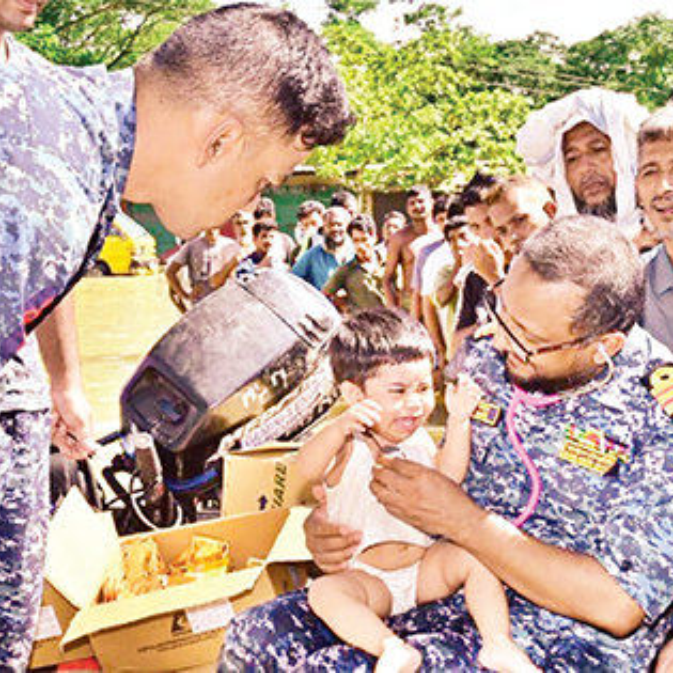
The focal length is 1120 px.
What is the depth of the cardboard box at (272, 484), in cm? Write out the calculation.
Edges: (219, 502), (310, 488)
True span: about 29.6 cm
Span in the image = sqrt((310 - 219)^2 + (502 - 488)^2) = 92 px
Depth = focal length * true span / span in the image = 1120 * 29.6 / 92 = 360.3 cm
